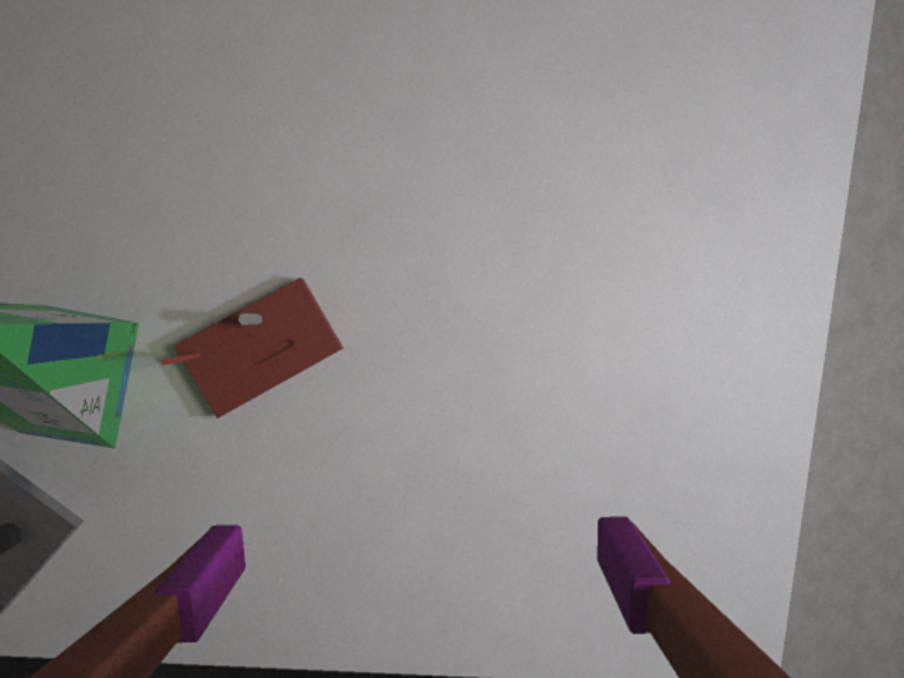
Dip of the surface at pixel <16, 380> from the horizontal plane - 59°
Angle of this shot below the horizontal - 83°
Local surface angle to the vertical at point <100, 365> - 0°
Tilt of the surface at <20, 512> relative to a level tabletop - 0°
